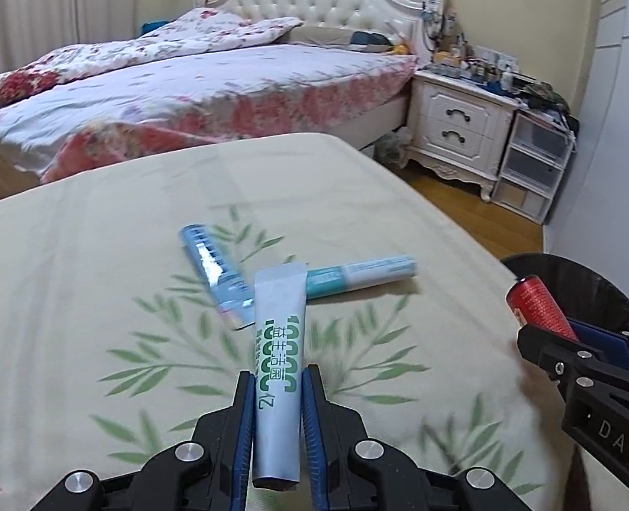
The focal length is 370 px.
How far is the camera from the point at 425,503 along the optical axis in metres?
0.057

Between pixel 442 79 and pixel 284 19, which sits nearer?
pixel 442 79

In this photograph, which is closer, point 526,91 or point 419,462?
point 419,462

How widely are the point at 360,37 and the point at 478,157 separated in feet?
2.775

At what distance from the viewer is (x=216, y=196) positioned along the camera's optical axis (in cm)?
29.2

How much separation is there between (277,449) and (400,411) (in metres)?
0.077

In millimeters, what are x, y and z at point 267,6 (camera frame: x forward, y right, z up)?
(2060, -267, 1725)

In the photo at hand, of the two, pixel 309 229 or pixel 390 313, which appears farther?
pixel 309 229

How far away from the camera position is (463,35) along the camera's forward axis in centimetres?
168.1

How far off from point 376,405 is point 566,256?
124.8cm

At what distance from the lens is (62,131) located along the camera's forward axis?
51.5cm

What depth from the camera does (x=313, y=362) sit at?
171mm

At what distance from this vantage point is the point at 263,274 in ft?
0.495

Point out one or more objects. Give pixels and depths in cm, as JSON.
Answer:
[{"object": "teal-and-white tube", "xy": [362, 273], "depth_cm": 20.9}, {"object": "blue strip packet", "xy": [213, 270], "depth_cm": 20.8}, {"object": "cloth-covered table", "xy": [35, 273], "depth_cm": 20.2}, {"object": "white nightstand", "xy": [461, 131], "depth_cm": 162.8}, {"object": "red bottle", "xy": [538, 305], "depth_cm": 15.8}]

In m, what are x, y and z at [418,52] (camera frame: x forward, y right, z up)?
(1.797, 0.617, 1.173)

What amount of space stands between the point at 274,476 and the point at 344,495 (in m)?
0.034

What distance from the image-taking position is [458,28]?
1.674 metres

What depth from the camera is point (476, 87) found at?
4.958 ft
